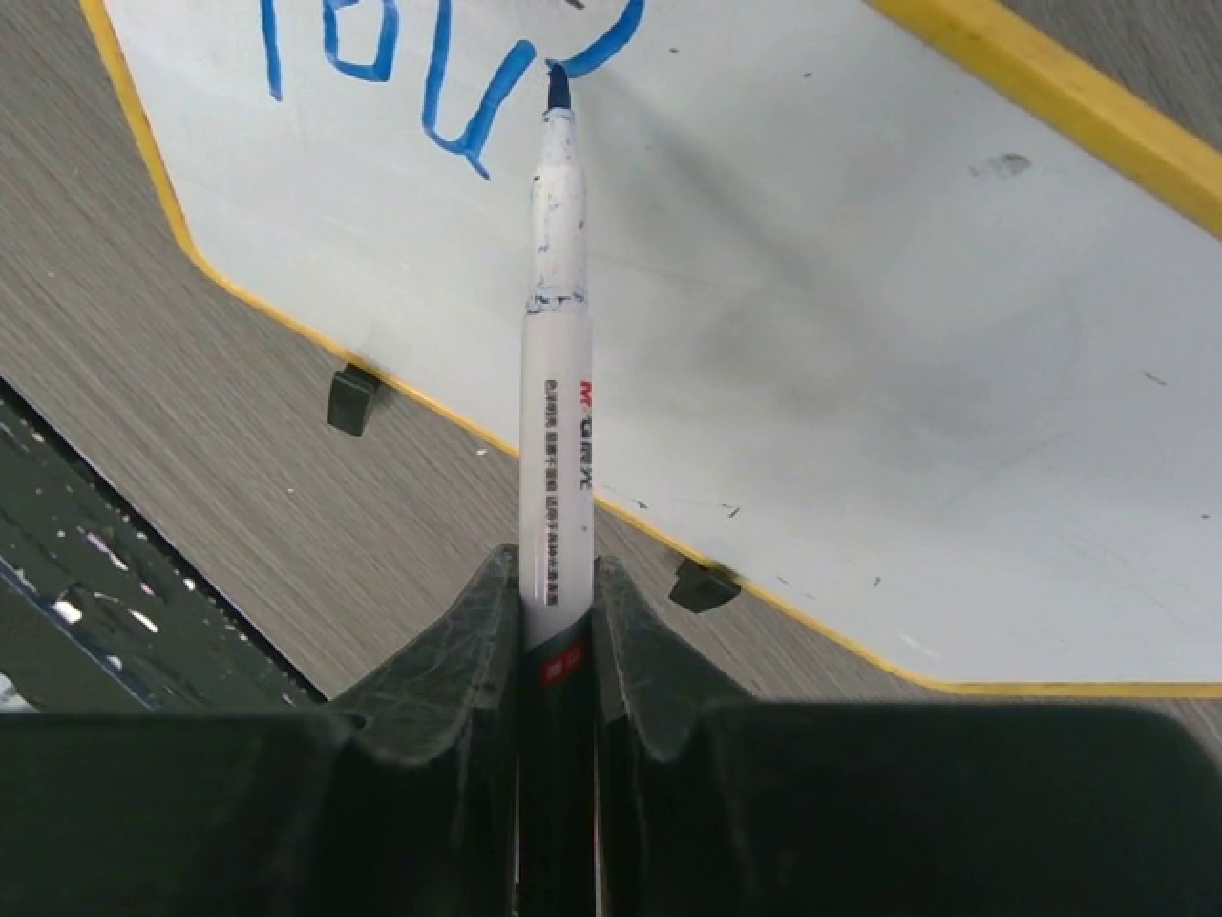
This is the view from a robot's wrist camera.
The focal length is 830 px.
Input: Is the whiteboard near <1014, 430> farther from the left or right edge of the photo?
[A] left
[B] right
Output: A
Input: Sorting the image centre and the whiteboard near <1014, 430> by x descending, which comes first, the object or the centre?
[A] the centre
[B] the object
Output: B
